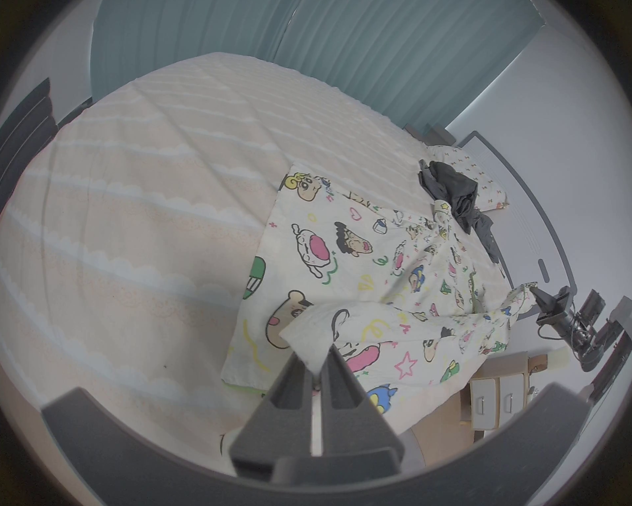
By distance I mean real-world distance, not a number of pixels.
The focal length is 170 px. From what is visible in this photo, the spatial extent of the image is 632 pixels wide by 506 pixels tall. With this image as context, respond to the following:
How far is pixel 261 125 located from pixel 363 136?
0.352 m

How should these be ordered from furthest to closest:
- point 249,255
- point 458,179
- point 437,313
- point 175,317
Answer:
point 458,179 > point 437,313 > point 249,255 > point 175,317

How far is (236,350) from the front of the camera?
104 mm

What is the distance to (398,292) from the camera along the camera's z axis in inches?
7.32

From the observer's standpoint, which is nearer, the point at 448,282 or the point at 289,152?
the point at 289,152

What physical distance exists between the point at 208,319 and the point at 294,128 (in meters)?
0.359

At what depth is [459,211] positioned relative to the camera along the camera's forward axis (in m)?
0.508

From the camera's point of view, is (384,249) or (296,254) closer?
(296,254)

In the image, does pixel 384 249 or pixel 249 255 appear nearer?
pixel 249 255

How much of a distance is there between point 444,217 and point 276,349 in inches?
17.76

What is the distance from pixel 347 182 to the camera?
0.279m

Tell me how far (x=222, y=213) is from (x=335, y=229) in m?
0.126

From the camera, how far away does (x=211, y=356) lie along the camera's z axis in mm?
98

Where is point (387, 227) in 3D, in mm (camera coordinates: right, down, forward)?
(116, -40, 262)

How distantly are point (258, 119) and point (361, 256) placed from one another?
307 mm

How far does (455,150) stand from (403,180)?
1.241 meters

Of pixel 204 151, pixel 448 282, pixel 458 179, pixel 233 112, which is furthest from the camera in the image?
pixel 458 179

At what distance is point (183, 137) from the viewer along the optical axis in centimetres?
16.7

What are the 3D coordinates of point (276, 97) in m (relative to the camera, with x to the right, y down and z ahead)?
(-0.107, -0.425, 0.362)

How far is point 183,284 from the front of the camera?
0.365 ft

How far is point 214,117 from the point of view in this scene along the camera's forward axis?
0.717 feet

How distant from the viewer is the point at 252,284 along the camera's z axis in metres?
0.136

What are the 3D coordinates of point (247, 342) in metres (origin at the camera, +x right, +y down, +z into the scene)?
(-0.050, 0.064, 0.110)
